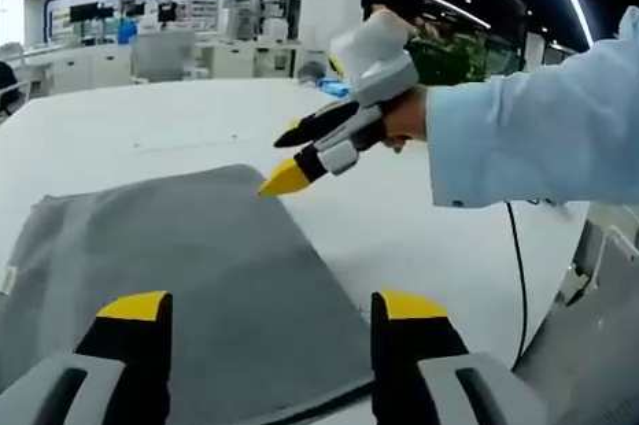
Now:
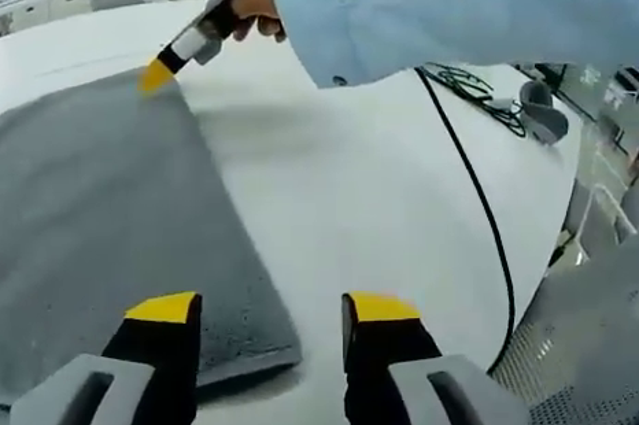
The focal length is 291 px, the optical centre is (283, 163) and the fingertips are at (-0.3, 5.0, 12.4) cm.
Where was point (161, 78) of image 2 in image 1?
[293, 185]
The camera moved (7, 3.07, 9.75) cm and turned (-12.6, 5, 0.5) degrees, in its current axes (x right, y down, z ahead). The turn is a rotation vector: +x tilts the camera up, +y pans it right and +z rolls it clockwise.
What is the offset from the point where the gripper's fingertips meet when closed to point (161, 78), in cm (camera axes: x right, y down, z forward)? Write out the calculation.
In image 1: (293, 185)
Lens distortion: too large to triangulate
Estimated depth ≈ 24.3 cm
Right of the camera ≈ -11.3 cm
Down from the camera ≈ -7.8 cm
Offset = (right, down, depth) − fingertips = (-11.3, -7.8, 24.3) − (-0.3, 5.0, 12.4) = (-11.0, -12.8, 11.9) cm
Would the fingertips close on that exact spot? no
